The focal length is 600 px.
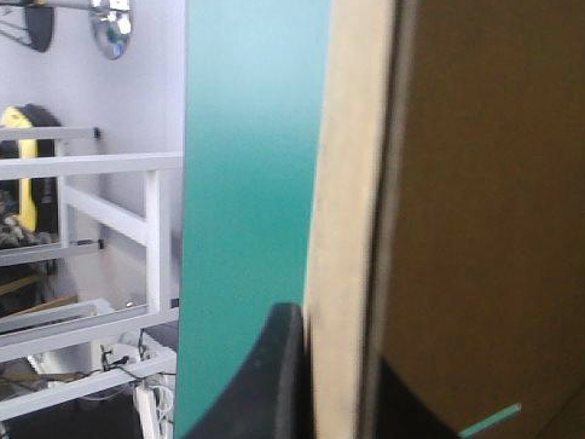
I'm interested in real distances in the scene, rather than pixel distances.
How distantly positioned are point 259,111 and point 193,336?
0.24m

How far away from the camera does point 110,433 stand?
207.7 cm

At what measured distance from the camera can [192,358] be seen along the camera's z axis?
580 millimetres

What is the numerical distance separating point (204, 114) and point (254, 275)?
14.8cm

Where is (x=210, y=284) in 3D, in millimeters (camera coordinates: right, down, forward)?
(-73, 58, 539)

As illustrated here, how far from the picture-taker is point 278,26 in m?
0.42

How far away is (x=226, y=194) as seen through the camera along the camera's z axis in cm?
50.4

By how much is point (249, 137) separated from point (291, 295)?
0.13 m

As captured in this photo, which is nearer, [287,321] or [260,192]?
[287,321]

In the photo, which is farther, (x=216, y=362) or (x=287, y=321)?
(x=216, y=362)

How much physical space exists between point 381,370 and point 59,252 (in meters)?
2.64

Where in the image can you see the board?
(504, 171)

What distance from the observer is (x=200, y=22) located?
0.51 metres

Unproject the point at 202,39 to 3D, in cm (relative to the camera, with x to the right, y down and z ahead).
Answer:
(-7.7, -15.4, 50.7)

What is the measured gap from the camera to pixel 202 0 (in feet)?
1.65

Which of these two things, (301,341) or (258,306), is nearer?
(301,341)

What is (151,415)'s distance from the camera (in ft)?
6.20

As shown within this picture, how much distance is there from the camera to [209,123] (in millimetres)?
512
